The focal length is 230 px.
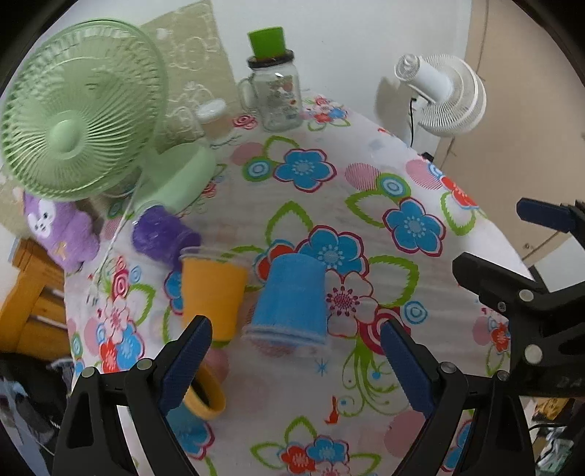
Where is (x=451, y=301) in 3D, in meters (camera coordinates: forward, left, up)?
(0.206, -0.179, -0.053)

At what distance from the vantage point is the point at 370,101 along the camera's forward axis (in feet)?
1.899

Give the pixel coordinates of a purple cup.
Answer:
(161,233)

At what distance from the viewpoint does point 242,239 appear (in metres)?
0.273

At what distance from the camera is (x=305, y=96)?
1.347 ft

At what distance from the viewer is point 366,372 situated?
0.193 meters

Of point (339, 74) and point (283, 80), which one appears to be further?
point (339, 74)

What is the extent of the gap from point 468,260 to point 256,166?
312 millimetres

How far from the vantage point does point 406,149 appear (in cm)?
30.9

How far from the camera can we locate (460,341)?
0.611 ft

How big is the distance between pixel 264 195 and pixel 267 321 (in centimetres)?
19.0

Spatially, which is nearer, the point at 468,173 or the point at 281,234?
the point at 281,234

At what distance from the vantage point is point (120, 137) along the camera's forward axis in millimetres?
149

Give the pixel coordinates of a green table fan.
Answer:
(80, 114)

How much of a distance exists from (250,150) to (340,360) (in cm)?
33.6

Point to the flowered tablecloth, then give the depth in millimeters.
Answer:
[366,227], 258 millimeters

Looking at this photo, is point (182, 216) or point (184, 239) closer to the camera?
point (184, 239)

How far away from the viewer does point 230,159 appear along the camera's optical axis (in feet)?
1.126

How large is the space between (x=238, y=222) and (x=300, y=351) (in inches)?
6.94

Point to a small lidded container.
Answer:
(214, 119)

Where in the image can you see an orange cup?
(212, 289)

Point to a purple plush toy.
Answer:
(59, 231)

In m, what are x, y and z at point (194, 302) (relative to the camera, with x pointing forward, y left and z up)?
(0.187, 0.091, -0.043)
